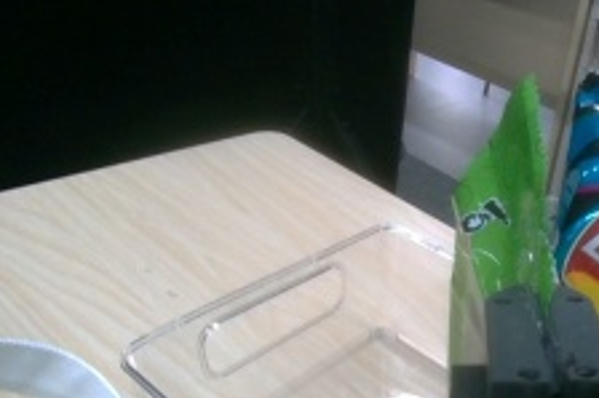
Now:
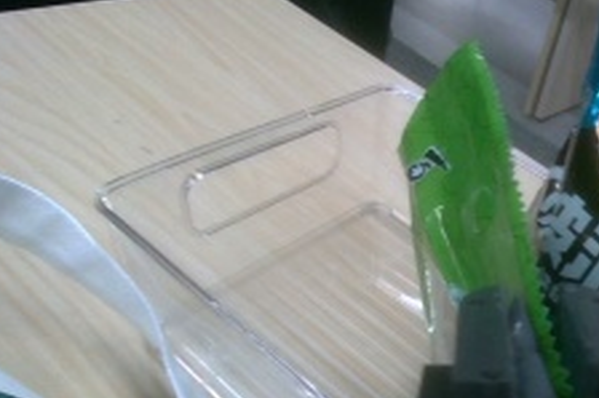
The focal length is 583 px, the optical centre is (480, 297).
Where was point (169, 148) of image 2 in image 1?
[193, 290]
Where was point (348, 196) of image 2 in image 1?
[357, 324]
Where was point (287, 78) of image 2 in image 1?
[301, 216]
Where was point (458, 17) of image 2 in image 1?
[466, 130]
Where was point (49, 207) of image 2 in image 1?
[80, 367]
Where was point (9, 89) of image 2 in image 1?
[54, 248]
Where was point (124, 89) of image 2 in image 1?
[154, 238]
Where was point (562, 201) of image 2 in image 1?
hidden
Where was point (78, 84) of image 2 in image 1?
[114, 237]
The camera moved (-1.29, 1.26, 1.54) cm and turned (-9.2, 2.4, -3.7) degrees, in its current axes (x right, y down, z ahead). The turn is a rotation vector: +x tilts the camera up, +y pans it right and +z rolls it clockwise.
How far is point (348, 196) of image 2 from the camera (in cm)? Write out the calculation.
Same point in image 1: (357, 324)
Lens distortion: small
Without the rotation = (357, 324) rotated by (9.2, -2.4, 3.7) degrees = (332, 221)
Parallax in y = 221 - 196 = 25 px
Pixels from centre = 221 - 297 = -76 px
Depth = (focal length × move down - pixels from centre × move ahead) / parallax = (583 × 1.26 - (-76) × 1.54) / 25 = (734.58 - (-117.04)) / 25 = 851.62 / 25 = 34.1 cm
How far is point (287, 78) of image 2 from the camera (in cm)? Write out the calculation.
Same point in image 1: (301, 216)
Lens distortion: small
Without the rotation = (301, 216) rotated by (9.2, -2.4, 3.7) degrees = (275, 103)
Parallax in y = 103 - 78 = 25 px
Pixels from centre = 103 - 297 = -194 px
Depth = (focal length × move down - pixels from centre × move ahead) / parallax = (583 × 1.26 - (-194) × 1.54) / 25 = (734.58 - (-298.76)) / 25 = 1033.34 / 25 = 41.3 cm
